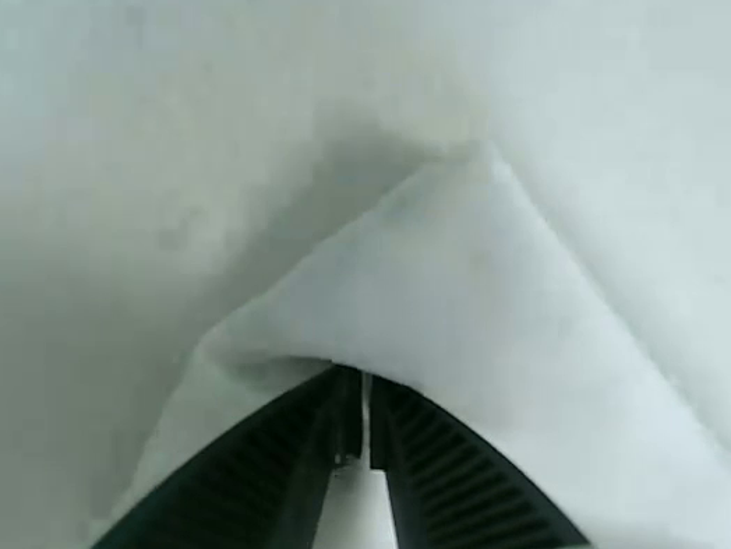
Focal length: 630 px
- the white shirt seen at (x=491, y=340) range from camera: 5.4 inches
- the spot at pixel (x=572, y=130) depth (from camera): 5.2 inches
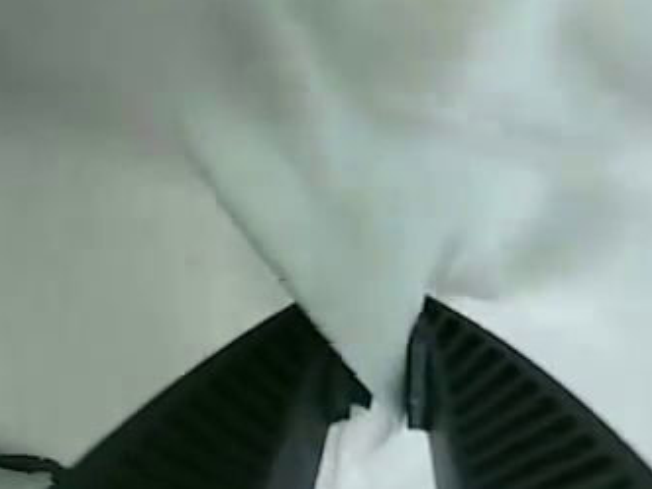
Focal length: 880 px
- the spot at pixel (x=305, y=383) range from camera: 4.4 inches
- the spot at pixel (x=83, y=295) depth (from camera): 6.4 inches
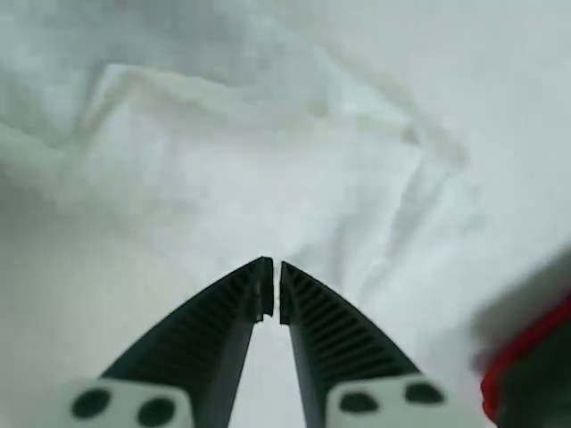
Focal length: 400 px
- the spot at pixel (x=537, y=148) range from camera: 6.7 inches
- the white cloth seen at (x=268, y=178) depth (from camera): 6.8 inches
